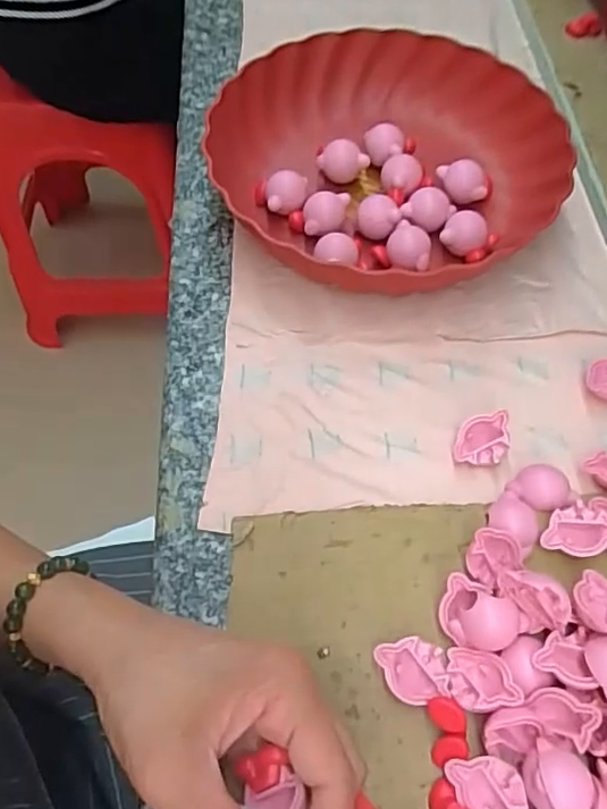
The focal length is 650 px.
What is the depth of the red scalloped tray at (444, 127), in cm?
46.0
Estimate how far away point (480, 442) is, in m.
0.36
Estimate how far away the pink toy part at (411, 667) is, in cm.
30.6
